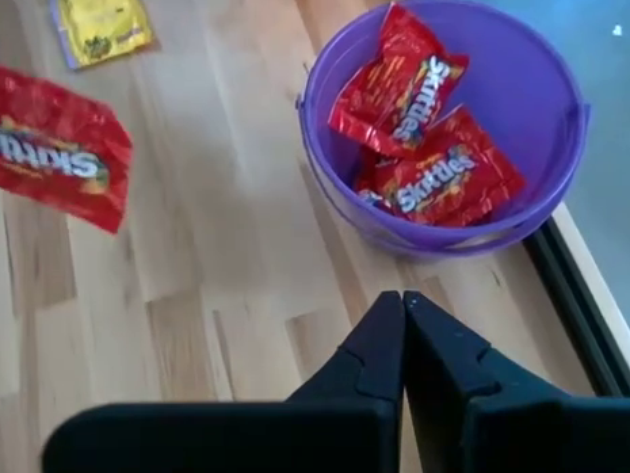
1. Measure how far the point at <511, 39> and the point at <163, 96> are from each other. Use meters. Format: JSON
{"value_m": 0.275}
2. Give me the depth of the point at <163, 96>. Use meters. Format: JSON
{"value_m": 0.380}
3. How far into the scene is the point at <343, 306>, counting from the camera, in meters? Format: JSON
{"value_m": 0.311}
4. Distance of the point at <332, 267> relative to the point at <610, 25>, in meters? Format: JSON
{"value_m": 1.619}
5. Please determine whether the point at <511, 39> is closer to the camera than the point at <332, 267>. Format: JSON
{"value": true}
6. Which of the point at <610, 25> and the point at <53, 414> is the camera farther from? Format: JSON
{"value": "point at <610, 25>"}
